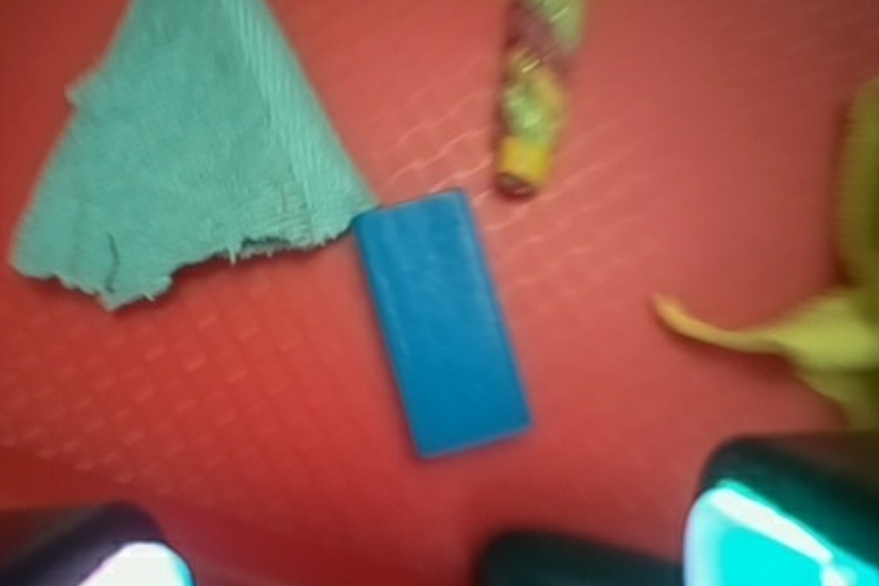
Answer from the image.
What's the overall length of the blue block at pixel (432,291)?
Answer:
I'd guess 6.0 cm.
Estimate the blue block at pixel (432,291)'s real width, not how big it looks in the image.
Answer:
Maybe 2.8 cm.
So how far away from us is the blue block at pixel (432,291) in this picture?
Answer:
About 16.5 cm.
